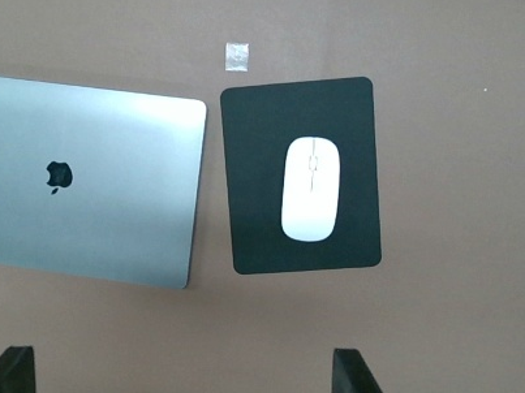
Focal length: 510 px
Set the gripper width for the white oval mouse near (312, 190): how wide is it in inches? A rough figure will do.

2 in

What's the spatial distance between the small tape scrap near (239, 56) and the shut silver laptop near (63, 177) in inches? A rough figure will do.

9 in

Along the viewing direction, how far away is the shut silver laptop near (63, 177) in inches? A rough figure will do.

22 in

wondering how long the white oval mouse near (312, 190) is
Use inches. A rough figure will do.

5 in

Estimate the camera's range to the white oval mouse near (312, 190). Use inches. A rough figure will do.

22 in

